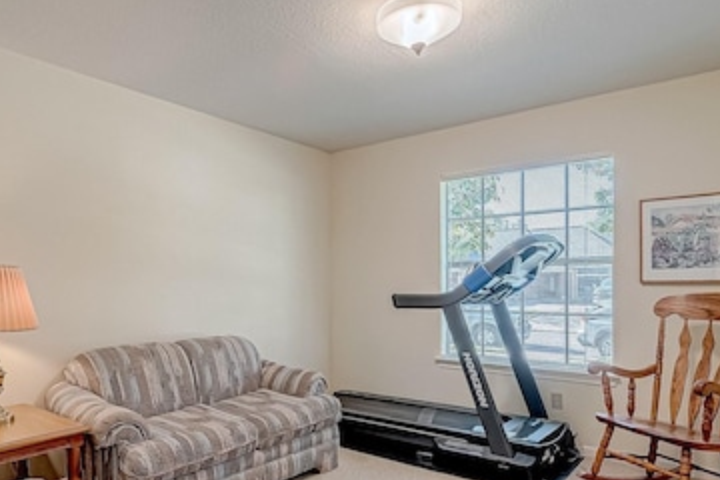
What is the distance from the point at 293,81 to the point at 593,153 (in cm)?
210

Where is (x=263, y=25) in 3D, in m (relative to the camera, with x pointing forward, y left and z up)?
(2.55, 0.49, 1.02)

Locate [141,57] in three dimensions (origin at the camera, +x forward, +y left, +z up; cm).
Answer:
(278, 122, 100)

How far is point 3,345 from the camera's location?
2.43 meters

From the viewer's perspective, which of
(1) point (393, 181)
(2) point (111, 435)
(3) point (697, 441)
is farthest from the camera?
(1) point (393, 181)

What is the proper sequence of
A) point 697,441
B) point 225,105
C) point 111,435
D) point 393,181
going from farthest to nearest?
point 393,181 > point 225,105 > point 697,441 > point 111,435

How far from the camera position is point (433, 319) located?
14.5 ft

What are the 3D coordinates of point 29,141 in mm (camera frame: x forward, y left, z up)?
(2664, 1848, 553)

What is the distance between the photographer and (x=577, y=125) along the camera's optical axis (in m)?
3.97

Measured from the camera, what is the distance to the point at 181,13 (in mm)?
2384

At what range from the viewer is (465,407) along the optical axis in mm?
4145

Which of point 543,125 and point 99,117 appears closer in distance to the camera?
point 99,117

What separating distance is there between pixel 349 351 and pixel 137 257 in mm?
2301

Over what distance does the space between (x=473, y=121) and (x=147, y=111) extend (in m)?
2.44

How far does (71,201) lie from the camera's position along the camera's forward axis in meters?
2.84

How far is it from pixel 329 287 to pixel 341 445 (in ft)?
5.31

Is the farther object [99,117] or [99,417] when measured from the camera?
[99,117]

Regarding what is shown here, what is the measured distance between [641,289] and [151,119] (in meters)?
3.40

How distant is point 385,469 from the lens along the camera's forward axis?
3325mm

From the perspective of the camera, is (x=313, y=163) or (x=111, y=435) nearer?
(x=111, y=435)

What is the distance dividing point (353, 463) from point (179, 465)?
147 cm

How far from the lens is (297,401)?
124 inches

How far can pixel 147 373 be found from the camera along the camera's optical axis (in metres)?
2.86
